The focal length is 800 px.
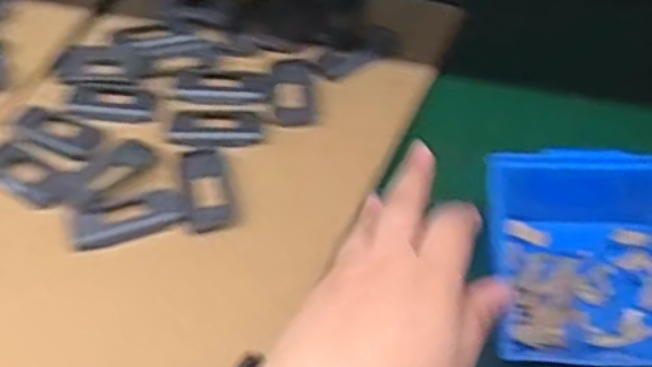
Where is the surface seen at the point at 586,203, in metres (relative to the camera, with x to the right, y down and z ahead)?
(0.176, 0.013, 0.533)

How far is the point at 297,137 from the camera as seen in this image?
61.4cm

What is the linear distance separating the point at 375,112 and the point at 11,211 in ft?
0.906

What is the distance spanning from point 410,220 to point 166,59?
36.4 cm

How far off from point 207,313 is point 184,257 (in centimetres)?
4.3

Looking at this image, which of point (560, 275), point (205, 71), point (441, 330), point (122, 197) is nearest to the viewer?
point (441, 330)

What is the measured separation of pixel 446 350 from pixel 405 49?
0.398 meters

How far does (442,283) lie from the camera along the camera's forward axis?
35.0 centimetres

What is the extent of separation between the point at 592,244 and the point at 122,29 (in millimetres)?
432

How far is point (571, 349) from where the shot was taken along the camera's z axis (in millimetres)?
475

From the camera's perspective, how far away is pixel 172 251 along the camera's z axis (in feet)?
1.793

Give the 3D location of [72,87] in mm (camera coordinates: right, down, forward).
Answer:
(-205, -78, 655)

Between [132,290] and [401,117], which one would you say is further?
[401,117]

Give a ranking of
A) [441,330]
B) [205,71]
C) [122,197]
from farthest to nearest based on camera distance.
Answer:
[205,71]
[122,197]
[441,330]

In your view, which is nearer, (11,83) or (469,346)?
(469,346)

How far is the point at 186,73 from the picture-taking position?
2.173 ft

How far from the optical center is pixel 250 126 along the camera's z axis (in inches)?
24.24

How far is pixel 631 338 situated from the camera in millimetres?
482

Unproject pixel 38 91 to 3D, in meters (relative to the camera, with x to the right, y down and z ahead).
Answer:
(-0.231, -0.074, 0.652)

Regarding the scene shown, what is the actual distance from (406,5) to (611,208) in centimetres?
27.0

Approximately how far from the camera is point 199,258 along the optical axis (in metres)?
0.545

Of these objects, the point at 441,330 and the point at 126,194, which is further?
the point at 126,194

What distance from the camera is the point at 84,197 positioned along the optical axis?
1.876ft
